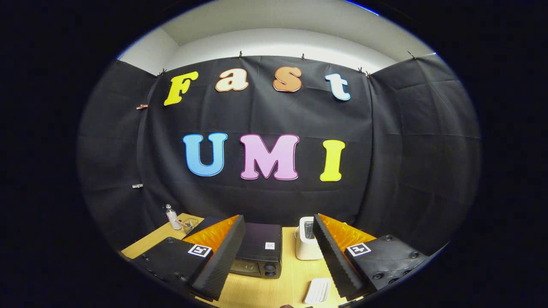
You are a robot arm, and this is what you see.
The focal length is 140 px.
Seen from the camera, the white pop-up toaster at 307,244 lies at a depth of 39.6cm.
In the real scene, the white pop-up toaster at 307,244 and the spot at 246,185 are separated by 57.7cm, point to point.
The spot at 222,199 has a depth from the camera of 85.3cm.
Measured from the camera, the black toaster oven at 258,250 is 33.1cm away.
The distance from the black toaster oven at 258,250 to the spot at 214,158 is 69.4cm.
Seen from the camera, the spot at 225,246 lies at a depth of 7.7cm.
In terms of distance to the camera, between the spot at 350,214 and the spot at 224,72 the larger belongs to the spot at 350,214.
